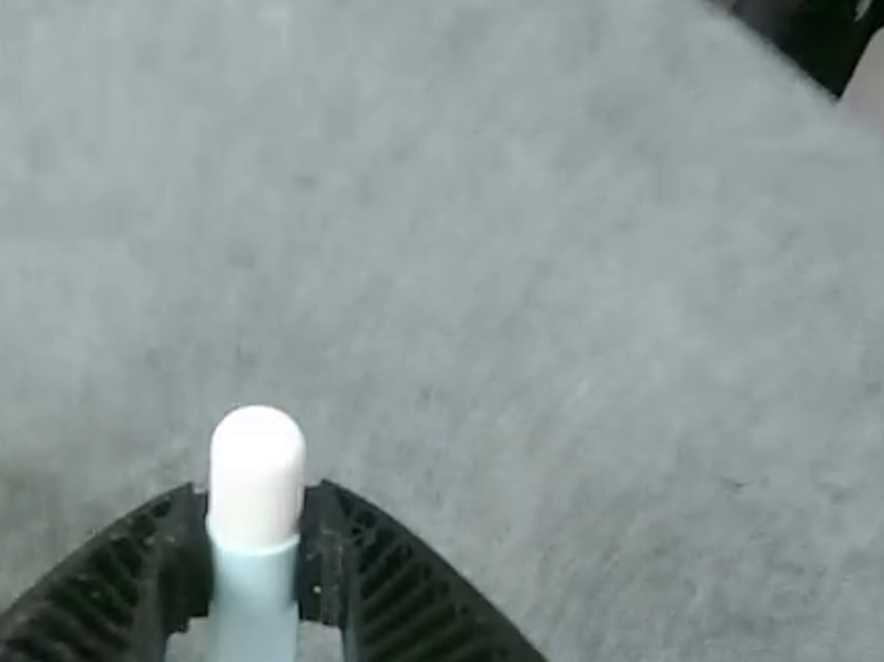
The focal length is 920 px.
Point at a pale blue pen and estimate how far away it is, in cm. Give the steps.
Position in the image: (249, 632)
Opposite edges: (206, 650), (295, 651)
Size in pixels = √((295 − 206)² + (651 − 650)²) = 89 px
True size ≈ 1.3 cm
Depth = focal length × true size ÷ size in pixels = 920 × 1.3 ÷ 89 = 13.4 cm
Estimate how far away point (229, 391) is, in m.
0.309
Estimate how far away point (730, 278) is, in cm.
34.9
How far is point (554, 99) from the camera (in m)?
0.350
